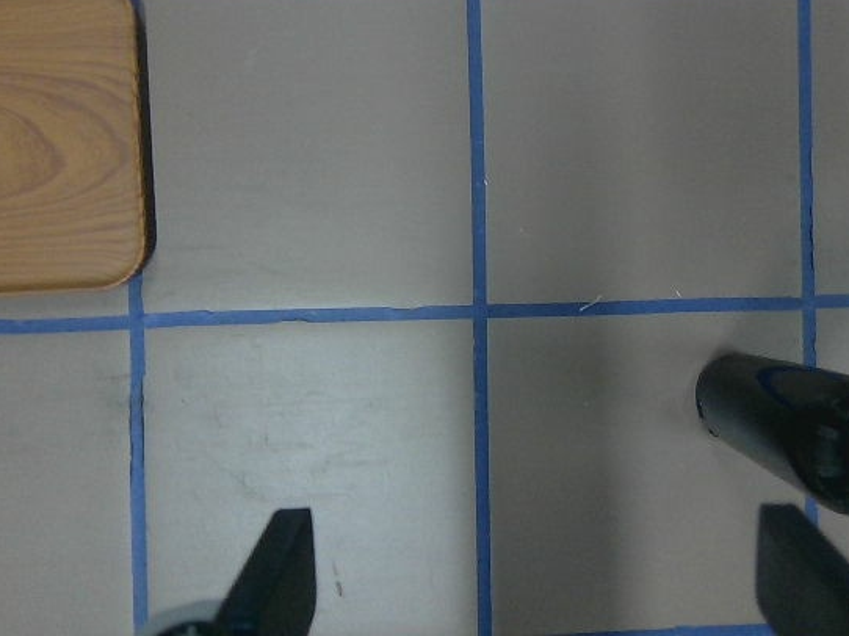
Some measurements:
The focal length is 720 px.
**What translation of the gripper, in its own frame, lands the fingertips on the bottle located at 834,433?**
Shift 0.167 m to the right, 0.049 m down and 0.197 m forward.

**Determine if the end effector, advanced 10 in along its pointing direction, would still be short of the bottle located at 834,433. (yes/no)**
No

